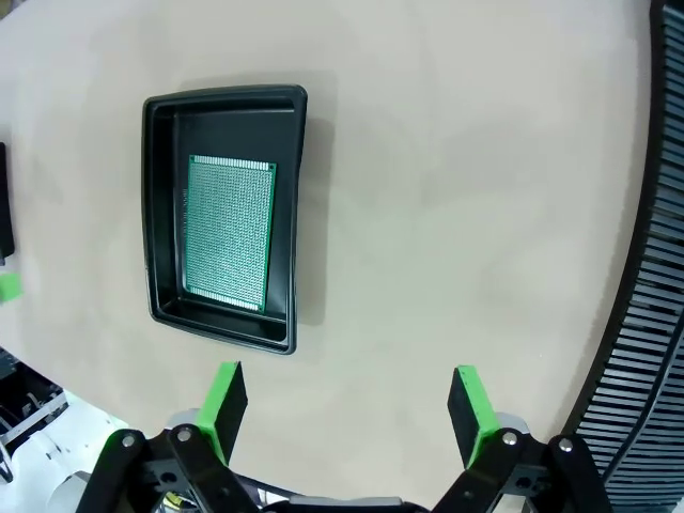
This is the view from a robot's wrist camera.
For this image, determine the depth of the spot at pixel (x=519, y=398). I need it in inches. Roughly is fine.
10 in from the camera.
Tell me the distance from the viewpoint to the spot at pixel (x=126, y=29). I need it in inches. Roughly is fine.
Somewhere near 11 in.
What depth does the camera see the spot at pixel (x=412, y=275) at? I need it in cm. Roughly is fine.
Maybe 26 cm.
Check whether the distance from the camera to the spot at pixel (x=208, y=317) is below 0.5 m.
yes
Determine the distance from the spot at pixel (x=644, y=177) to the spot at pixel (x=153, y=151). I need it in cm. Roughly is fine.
About 36 cm.
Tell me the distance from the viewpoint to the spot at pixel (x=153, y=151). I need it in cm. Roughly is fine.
The depth is 27 cm.
